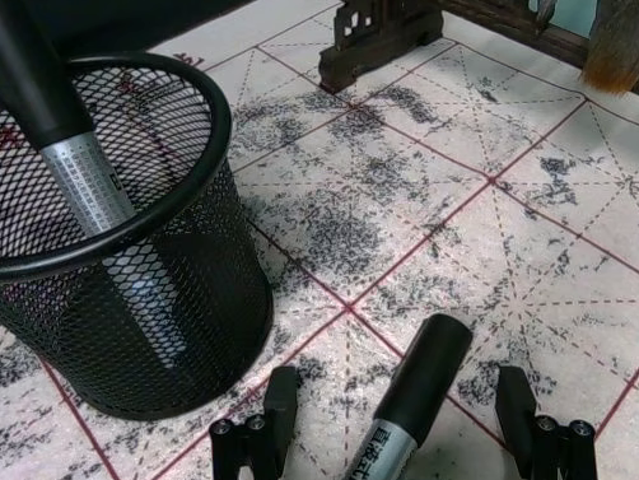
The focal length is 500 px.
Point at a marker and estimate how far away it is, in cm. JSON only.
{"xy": [409, 408], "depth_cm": 16.9}
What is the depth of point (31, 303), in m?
0.125
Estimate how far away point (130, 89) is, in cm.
17.2
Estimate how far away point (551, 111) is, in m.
0.298
